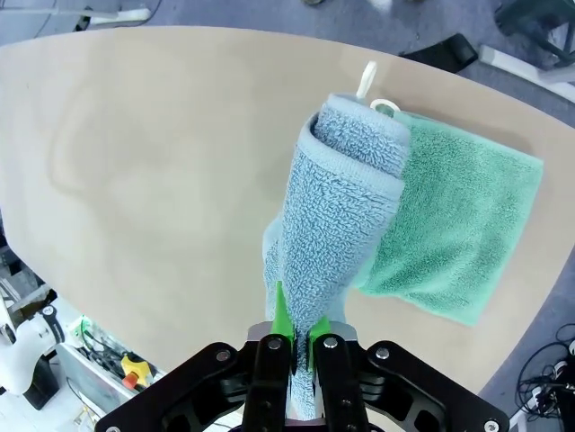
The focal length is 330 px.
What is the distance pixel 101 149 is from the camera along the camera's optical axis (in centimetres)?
44.1

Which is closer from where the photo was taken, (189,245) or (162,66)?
(162,66)

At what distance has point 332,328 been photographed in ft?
0.409

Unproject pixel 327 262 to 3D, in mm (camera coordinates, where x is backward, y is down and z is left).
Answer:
(-121, 15, -14)

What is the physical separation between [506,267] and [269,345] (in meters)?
0.300

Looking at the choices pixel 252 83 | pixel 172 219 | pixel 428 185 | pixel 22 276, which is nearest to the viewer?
pixel 428 185

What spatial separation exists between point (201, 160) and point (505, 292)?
0.387 m

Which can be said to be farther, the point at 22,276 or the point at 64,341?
the point at 22,276

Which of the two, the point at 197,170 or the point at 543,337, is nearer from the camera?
the point at 197,170

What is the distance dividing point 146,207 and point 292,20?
976mm

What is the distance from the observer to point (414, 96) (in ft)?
0.911

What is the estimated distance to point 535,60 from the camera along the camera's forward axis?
2.579 ft

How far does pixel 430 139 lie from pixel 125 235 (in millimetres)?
454

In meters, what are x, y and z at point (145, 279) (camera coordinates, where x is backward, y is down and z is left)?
(-0.495, 0.092, 0.236)

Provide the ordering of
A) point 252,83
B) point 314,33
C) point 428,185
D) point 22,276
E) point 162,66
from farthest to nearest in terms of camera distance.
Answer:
1. point 22,276
2. point 314,33
3. point 162,66
4. point 252,83
5. point 428,185

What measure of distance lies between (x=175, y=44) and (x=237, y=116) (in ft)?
0.429

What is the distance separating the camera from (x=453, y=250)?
287 mm

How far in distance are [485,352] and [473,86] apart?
0.998 feet

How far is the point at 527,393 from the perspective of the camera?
3.952ft

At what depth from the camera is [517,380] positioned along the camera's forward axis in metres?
1.215

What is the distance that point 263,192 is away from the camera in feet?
1.201

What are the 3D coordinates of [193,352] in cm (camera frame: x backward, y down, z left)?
(-51.2, 22.1, 16.3)

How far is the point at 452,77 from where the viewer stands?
0.259 metres
